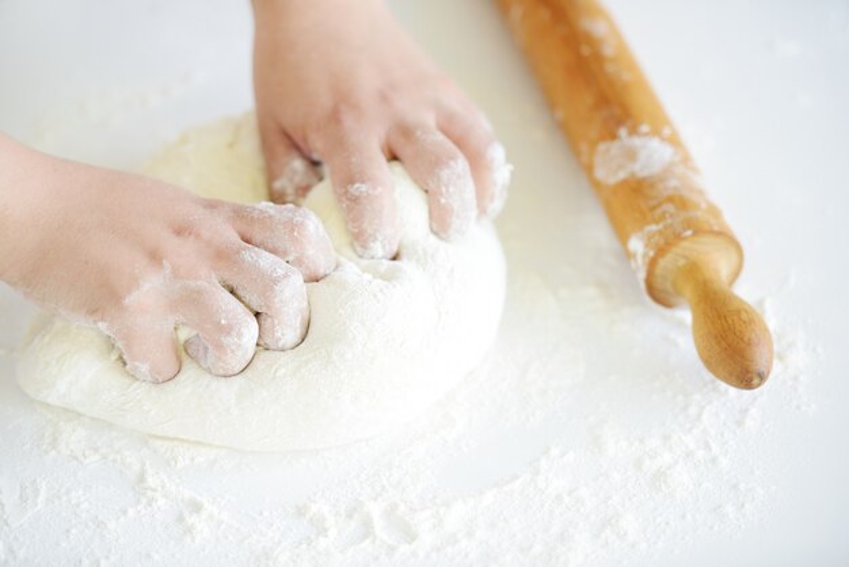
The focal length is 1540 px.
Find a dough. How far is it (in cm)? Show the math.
Pixel: (339, 352)
Opposite edges: (18, 376), (502, 290)
Apparent size = √((502 - 18)² + (376 - 290)²) = 492 px
Physical size ≈ 21.4 cm
Distance from the camera = focal length · physical size / apparent size = 1540 · 21.4 / 492 = 67.0 cm
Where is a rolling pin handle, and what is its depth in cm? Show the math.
Pixel: (726, 328)
Opposite edges: (686, 263), (760, 385)
Apparent size = √((760 - 686)² + (385 - 263)²) = 143 px
Physical size ≈ 6.3 cm
Distance from the camera = focal length · physical size / apparent size = 1540 · 6.3 / 143 = 67.8 cm
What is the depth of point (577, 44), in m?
0.809
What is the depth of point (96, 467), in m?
0.673
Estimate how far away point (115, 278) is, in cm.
65.1
